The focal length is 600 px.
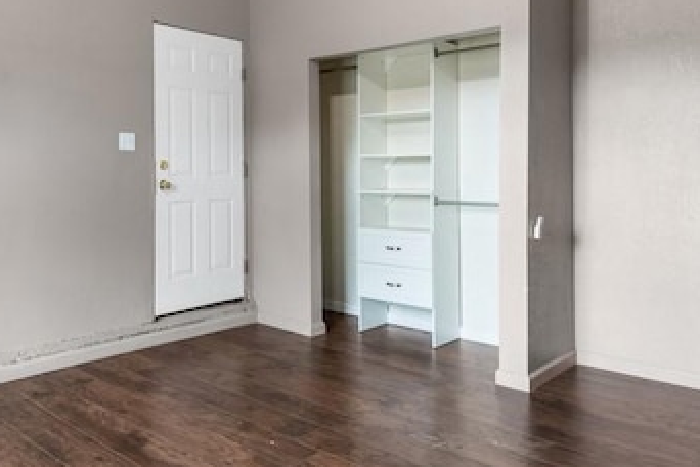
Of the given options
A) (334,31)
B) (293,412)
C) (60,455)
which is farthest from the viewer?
(334,31)

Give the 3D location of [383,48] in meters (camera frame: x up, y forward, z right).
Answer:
(1.16, 3.65, 0.20)

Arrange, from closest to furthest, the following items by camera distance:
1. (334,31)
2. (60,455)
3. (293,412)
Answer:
(60,455) < (293,412) < (334,31)

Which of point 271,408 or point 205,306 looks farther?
point 205,306

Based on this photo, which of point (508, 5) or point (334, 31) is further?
point (334, 31)

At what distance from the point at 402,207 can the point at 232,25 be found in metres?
1.83

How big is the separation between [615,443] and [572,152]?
5.44 ft

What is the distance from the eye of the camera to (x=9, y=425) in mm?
2610

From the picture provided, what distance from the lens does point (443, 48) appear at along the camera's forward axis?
386cm

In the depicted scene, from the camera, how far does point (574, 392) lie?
325 centimetres

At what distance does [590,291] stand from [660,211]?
0.59 metres

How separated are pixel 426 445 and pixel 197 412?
1055 millimetres

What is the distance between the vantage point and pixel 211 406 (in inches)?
114

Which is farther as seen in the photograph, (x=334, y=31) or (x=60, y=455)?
(x=334, y=31)

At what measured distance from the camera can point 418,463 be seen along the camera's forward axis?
2.41 meters

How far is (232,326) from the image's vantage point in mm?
4263

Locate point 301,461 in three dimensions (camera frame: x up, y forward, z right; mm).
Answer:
(-876, 2392, -198)

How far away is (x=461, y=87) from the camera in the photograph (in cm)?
403

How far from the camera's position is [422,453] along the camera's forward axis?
2499 millimetres

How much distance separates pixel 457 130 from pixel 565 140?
76 cm

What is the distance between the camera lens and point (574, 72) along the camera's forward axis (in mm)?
3575

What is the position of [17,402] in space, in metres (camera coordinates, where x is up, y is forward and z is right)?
(-0.82, 2.86, -1.63)

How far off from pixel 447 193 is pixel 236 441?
2.13 metres
